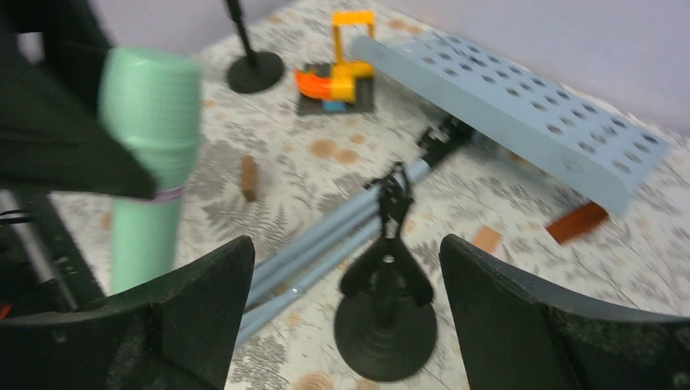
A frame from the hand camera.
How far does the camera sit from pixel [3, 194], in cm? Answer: 52
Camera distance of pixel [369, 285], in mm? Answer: 194
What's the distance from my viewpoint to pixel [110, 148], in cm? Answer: 15
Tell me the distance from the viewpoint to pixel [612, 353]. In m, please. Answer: 0.05
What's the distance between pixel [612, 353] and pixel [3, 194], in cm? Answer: 72
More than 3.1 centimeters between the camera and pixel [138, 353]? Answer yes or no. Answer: Yes.
